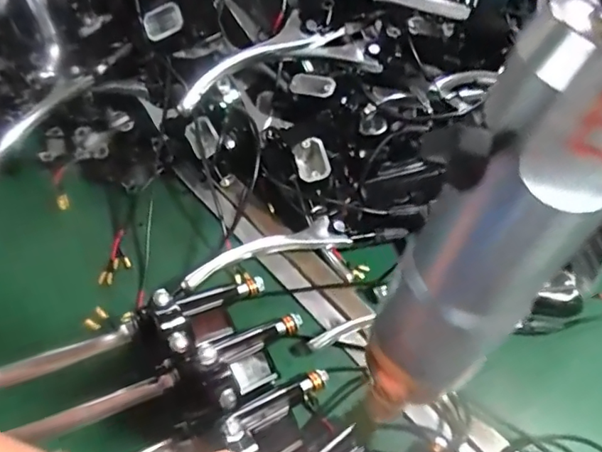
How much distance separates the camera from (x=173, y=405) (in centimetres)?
34.5

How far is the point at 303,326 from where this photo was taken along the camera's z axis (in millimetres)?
397

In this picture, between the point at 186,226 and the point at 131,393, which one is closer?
the point at 131,393

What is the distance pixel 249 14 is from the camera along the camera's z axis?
50.3 centimetres

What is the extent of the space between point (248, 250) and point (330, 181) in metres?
0.102

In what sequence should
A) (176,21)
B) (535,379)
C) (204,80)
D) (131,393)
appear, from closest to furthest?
(131,393)
(535,379)
(204,80)
(176,21)

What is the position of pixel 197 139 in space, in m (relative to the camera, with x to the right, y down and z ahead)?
(-0.095, -0.078, 0.466)

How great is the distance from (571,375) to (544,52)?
35.5cm

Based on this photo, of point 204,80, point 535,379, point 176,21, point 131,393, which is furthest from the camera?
point 176,21

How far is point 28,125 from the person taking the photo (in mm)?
484

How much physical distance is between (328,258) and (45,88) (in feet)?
1.057

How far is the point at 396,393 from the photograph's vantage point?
193 mm

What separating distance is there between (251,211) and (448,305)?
32.4 centimetres

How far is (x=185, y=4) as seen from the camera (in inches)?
18.88

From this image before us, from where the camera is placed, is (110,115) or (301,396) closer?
(301,396)

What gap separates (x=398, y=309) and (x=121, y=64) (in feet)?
1.428

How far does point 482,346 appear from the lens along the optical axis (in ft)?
0.542

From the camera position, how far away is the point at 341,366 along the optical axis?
389 mm

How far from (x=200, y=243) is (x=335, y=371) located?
16.7 centimetres

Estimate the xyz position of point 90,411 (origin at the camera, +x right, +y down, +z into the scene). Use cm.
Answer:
(-14.7, 13.0, 34.4)

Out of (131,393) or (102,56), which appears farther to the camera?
(102,56)

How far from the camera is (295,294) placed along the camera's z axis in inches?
16.41

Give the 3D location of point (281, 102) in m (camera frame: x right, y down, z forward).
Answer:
(-0.019, -0.112, 0.477)
